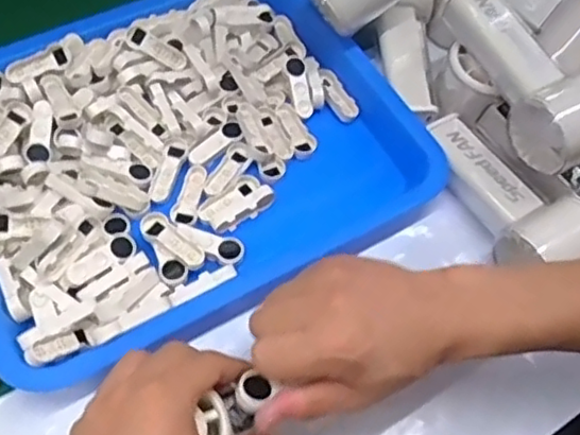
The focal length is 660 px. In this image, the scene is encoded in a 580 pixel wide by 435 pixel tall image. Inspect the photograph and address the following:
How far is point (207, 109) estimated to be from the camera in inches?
20.16

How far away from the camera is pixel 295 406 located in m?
0.336

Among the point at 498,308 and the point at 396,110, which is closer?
the point at 498,308

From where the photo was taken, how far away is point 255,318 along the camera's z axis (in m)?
0.358

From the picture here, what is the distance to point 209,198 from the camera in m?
0.473

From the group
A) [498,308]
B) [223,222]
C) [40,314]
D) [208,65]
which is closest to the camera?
[498,308]

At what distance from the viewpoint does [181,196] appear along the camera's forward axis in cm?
47.4

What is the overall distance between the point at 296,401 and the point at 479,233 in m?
0.209

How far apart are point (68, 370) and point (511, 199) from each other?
0.310 meters

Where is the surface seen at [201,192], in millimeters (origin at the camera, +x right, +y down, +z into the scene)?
(-64, -18, 473)

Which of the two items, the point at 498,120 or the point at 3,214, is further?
the point at 498,120

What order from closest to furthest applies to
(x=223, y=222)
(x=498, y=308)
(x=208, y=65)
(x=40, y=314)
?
(x=498, y=308) → (x=40, y=314) → (x=223, y=222) → (x=208, y=65)

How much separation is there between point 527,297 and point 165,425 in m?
0.200

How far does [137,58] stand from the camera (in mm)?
503

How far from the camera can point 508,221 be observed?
456 millimetres

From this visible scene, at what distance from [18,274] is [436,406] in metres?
0.283

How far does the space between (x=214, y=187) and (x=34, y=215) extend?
0.124 metres

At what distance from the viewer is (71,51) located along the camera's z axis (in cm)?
49.7

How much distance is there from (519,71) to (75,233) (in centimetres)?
32.1

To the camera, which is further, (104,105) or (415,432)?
(104,105)

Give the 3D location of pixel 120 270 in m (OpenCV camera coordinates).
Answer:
(-0.110, 0.034, 0.429)

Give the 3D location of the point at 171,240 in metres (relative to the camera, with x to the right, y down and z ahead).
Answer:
(-0.079, 0.015, 0.441)

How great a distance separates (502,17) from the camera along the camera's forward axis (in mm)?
469
